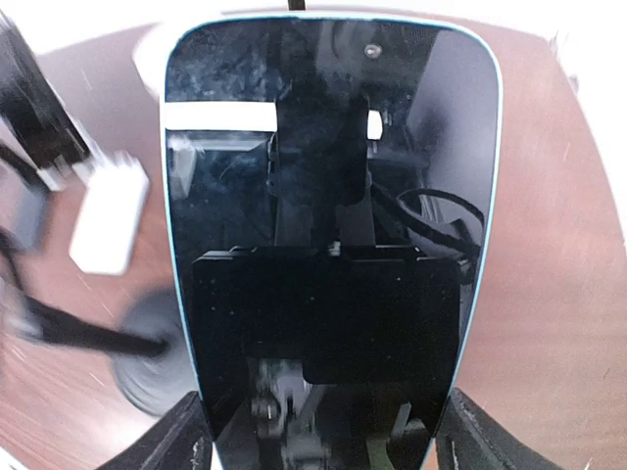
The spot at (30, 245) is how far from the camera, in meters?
Roughly 0.276 meters.
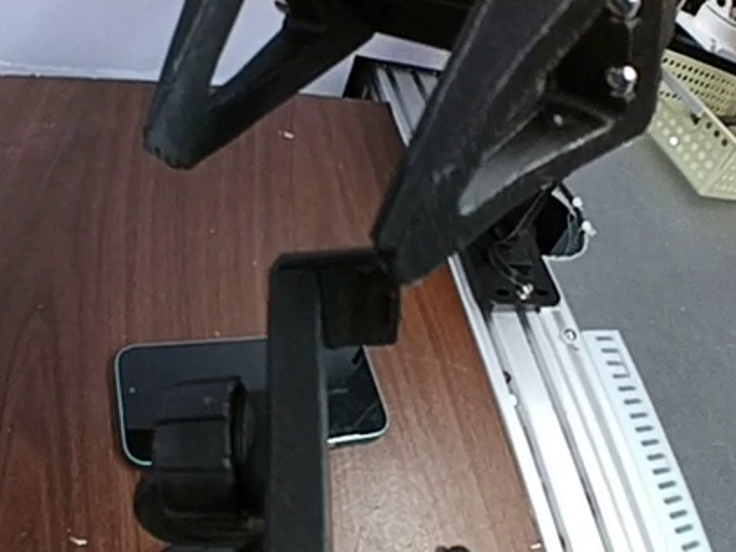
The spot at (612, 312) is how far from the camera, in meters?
Roughly 0.460 meters.
